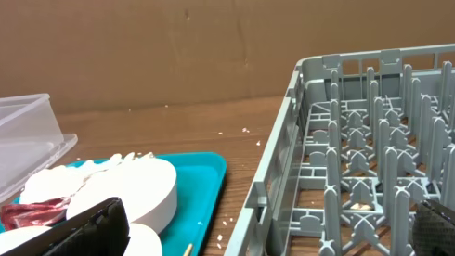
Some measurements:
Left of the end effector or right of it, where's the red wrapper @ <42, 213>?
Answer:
left
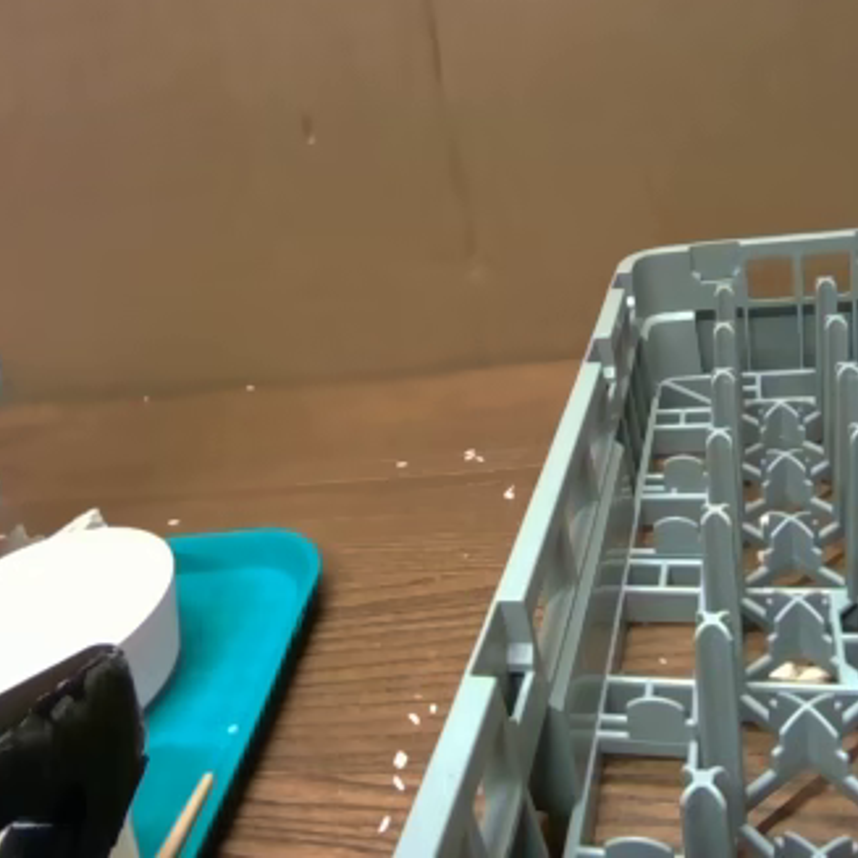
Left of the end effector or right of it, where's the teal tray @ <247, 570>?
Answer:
left
